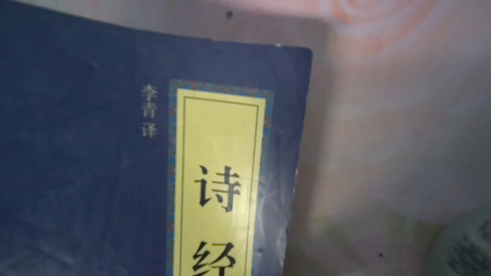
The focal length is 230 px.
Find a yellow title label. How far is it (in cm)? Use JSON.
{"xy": [215, 210], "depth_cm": 7.8}
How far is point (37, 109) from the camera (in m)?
0.066
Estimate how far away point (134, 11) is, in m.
0.115
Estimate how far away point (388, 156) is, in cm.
8.1
